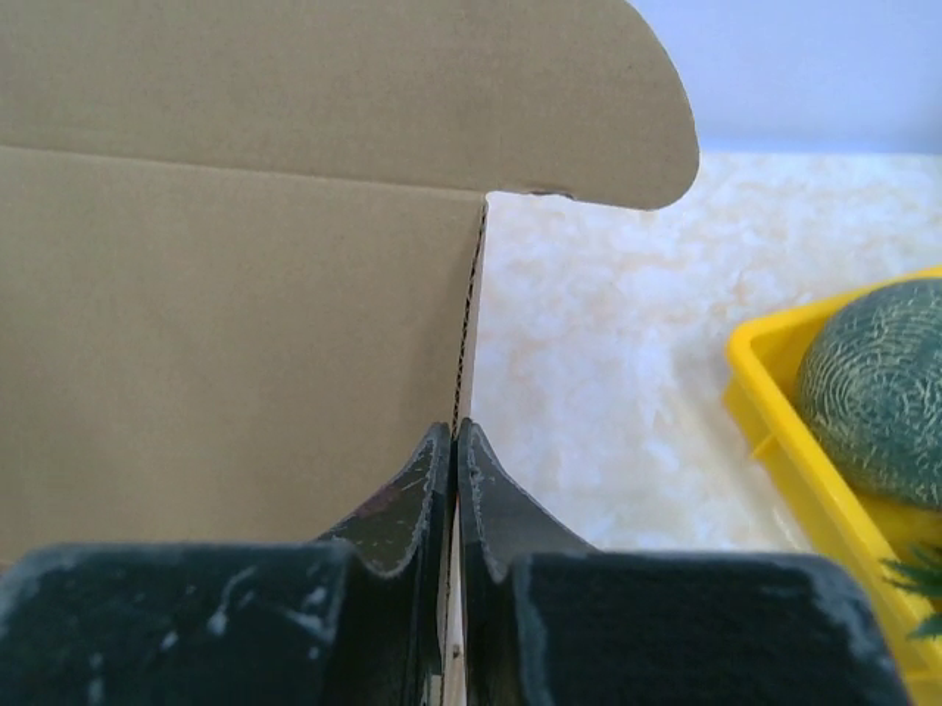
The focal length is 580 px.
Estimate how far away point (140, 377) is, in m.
0.205
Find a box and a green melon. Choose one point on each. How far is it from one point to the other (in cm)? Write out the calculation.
Box: at (855, 528), depth ≈ 26.9 cm
Green melon: at (869, 390), depth ≈ 27.8 cm
Offset in the image plane ≈ 6.6 cm
Depth offset = 27.8 - 26.9 = 0.9 cm
Distance = √(offset in the image plane² + depth offset²) = √(6.6² + 0.9²) = 6.7 cm
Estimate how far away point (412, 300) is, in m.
0.184
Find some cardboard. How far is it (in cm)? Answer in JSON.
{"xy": [243, 184], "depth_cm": 17.5}
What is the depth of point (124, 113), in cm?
17.0
